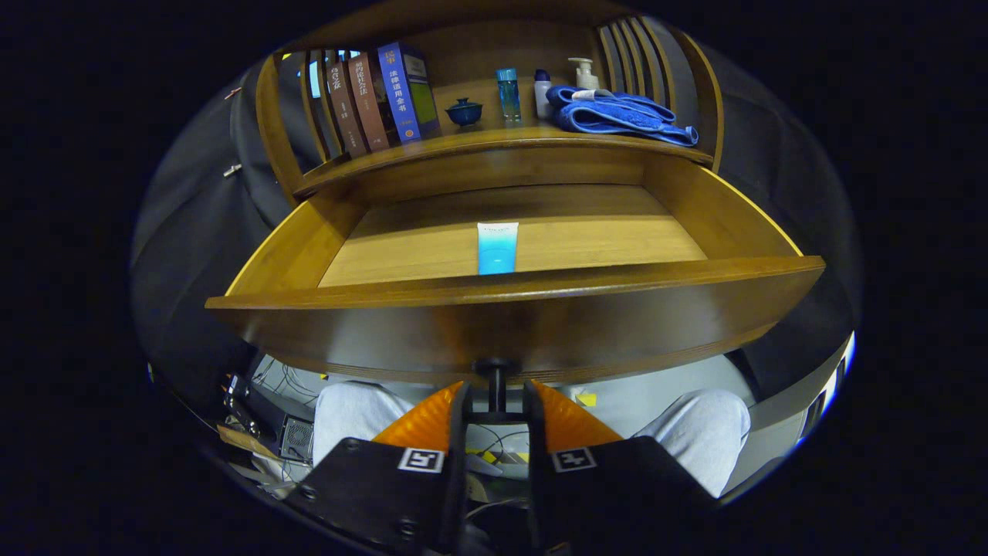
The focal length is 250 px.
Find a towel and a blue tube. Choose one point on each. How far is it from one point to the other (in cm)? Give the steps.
Towel: at (617, 114), depth ≈ 20.1 cm
Blue tube: at (497, 249), depth ≈ 26.4 cm
Gap across the image ≈ 23.3 cm
Depth gap = 26.4 - 20.1 = 6.3 cm
Straight-line distance = √(gap across the image² + depth gap²) = √(23.3² + 6.3²) = 24.1 cm
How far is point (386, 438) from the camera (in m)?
0.075
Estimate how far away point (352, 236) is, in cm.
33.8
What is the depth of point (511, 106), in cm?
36.1
